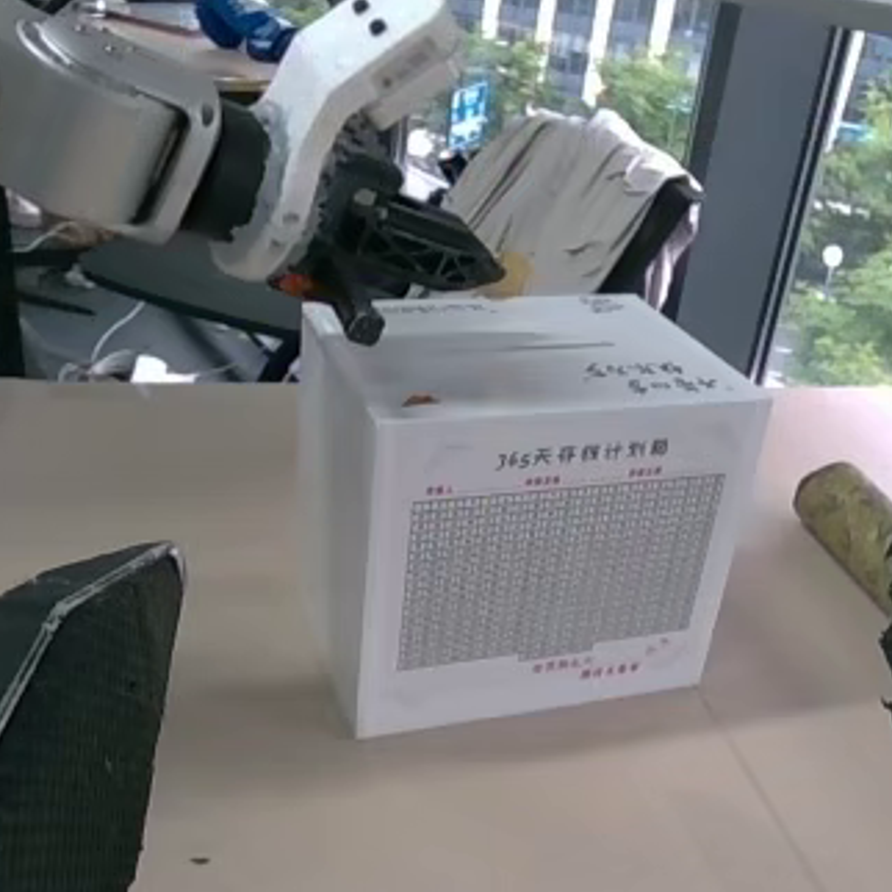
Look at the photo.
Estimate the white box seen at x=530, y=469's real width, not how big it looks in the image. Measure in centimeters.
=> 18.9 cm
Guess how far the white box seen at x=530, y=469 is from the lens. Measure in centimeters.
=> 40.6 cm
